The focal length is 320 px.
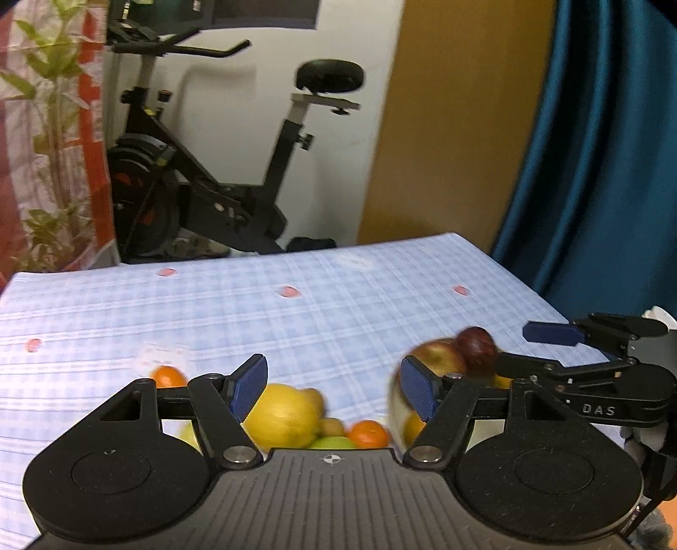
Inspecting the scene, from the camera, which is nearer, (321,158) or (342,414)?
(342,414)

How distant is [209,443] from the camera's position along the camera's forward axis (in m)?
0.061

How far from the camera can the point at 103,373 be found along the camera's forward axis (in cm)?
25.1

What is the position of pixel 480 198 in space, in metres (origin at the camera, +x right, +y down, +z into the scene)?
(0.313, -0.183, 0.610)

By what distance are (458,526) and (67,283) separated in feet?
1.679

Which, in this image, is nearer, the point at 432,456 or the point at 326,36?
the point at 432,456

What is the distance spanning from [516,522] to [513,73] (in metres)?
0.686

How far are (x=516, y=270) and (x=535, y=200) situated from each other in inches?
6.87

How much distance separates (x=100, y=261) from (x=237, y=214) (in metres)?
0.539

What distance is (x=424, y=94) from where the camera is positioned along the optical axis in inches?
19.72

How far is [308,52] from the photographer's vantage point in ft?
3.060

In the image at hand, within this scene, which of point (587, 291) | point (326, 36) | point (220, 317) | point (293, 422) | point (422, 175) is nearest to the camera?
point (293, 422)

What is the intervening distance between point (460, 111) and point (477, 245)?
1.007 ft

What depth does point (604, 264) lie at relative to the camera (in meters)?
0.408

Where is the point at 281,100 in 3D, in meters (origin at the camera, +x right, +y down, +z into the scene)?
(-0.195, -0.694, 1.050)

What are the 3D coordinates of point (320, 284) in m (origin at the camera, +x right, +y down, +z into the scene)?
(-0.017, 0.000, 0.431)

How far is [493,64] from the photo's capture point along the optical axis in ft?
1.448

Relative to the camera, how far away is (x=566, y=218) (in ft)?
1.651

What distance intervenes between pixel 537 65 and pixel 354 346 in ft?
2.095

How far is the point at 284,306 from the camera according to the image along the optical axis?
0.382 meters

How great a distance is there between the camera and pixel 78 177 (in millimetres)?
704

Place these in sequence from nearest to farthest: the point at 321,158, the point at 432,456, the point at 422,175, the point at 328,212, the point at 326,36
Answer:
the point at 432,456
the point at 422,175
the point at 326,36
the point at 321,158
the point at 328,212

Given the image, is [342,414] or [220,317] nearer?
[342,414]
